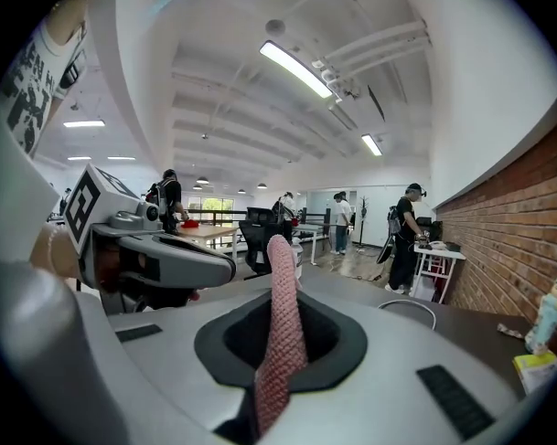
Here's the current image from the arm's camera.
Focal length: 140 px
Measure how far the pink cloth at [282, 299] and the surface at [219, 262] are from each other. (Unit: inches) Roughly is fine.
3 inches
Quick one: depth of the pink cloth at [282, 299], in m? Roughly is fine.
0.08 meters
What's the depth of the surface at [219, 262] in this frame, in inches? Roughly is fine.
5 inches
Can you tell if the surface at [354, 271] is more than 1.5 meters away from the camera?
yes
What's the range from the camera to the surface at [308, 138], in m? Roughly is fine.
4.18 meters
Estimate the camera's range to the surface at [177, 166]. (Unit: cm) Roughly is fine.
503 centimeters
